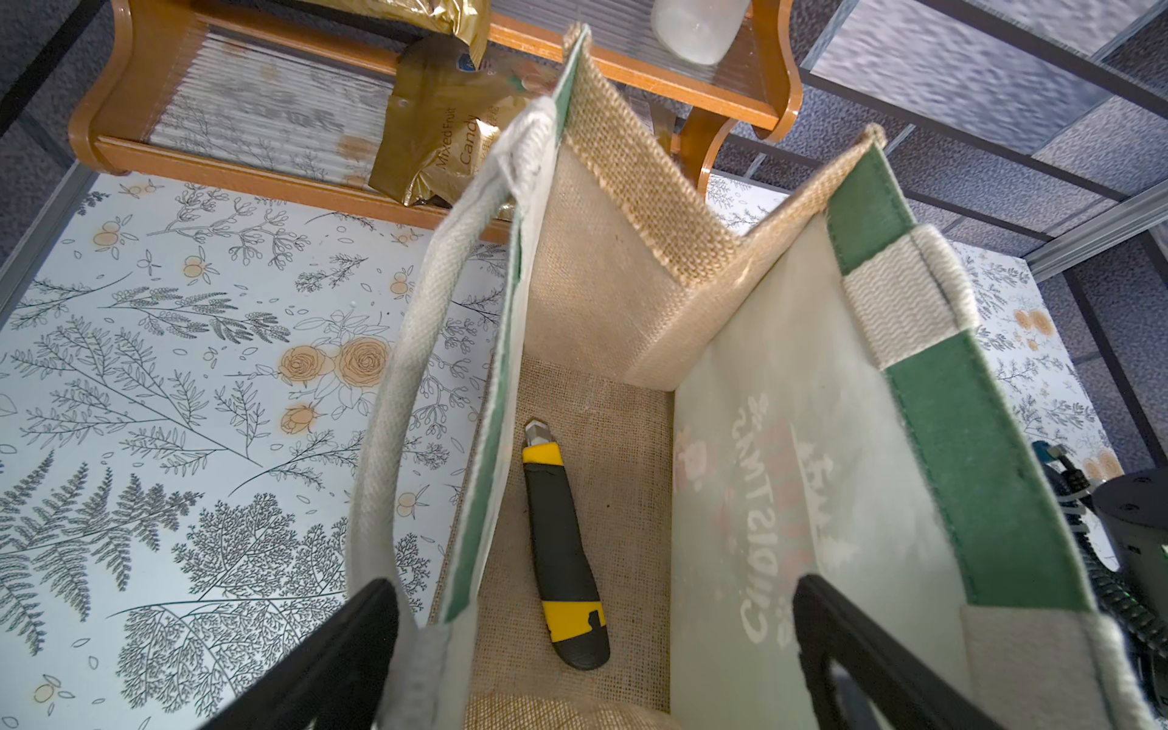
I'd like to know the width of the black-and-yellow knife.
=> 3.3 cm
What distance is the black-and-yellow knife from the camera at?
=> 26.7 cm
